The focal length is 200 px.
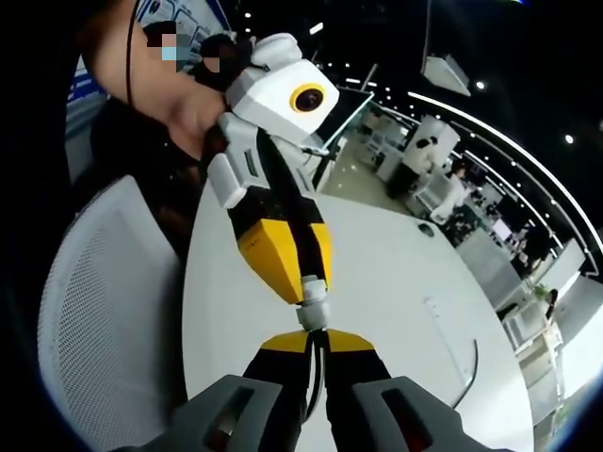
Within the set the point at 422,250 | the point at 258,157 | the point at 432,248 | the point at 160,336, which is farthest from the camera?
the point at 432,248

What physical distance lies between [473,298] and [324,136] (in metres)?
0.887

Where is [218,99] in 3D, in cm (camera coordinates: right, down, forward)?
(-6.7, -9.8, 10.9)

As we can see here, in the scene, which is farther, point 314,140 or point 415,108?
point 415,108

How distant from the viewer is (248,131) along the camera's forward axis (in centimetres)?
11.8

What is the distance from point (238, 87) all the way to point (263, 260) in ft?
0.377

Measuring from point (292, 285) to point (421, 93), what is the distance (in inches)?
210.16

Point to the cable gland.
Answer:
(315, 309)

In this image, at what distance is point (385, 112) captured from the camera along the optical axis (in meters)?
4.208

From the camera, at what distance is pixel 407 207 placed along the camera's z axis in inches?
127.70

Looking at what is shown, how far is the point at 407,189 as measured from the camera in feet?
10.847

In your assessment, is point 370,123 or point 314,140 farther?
point 370,123

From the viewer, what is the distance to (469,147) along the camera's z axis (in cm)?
370.4

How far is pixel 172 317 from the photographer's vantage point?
0.236 metres

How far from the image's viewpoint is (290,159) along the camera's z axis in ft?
0.473

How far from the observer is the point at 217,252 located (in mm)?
345

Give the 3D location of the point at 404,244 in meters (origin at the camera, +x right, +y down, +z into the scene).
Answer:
(0.346, 0.040, 0.677)

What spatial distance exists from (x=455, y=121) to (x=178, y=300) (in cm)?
581.2
